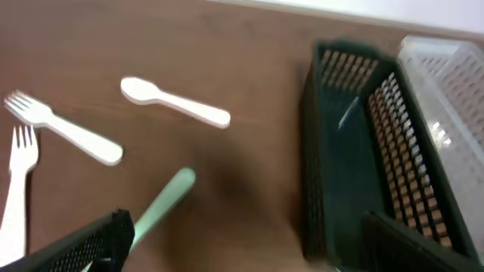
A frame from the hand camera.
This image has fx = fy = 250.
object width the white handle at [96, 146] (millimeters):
22
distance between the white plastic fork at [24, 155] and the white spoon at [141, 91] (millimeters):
153
